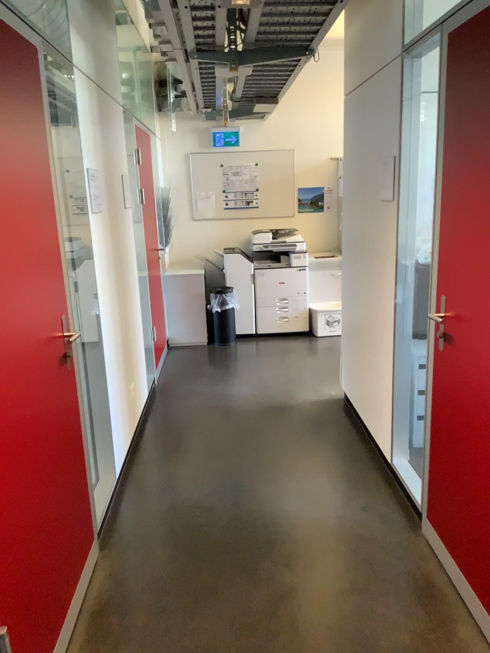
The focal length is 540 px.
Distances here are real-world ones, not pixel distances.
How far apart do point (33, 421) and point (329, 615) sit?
4.30ft

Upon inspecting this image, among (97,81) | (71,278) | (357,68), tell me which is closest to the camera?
(71,278)

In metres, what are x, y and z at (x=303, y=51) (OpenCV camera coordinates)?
(0.34, -1.52, 3.05)

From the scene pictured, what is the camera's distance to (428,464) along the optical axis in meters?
2.25

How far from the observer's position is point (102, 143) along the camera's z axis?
2.85 metres

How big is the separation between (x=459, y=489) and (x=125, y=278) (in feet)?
7.36

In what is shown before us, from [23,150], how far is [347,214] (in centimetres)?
207

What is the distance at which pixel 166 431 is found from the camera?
12.0 feet

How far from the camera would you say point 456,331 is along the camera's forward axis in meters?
2.06

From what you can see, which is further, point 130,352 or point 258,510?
point 130,352

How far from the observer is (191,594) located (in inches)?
85.4

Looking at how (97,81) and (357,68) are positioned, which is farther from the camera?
(357,68)

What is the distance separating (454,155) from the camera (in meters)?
1.94

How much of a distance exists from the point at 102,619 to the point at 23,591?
0.62m

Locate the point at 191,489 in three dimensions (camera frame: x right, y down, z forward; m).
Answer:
(-0.28, 0.93, 2.93)

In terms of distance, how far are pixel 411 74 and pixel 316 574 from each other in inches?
89.7

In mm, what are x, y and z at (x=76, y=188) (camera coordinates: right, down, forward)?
(-734, -573, 2373)

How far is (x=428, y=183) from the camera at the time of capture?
2.49m

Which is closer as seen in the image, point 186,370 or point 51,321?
point 51,321

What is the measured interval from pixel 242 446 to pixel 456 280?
1868 millimetres

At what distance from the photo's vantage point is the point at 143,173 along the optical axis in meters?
4.32

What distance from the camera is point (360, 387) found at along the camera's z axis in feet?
11.6

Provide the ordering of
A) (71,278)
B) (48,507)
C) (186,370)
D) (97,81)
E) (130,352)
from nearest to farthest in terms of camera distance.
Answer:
(48,507), (71,278), (97,81), (130,352), (186,370)
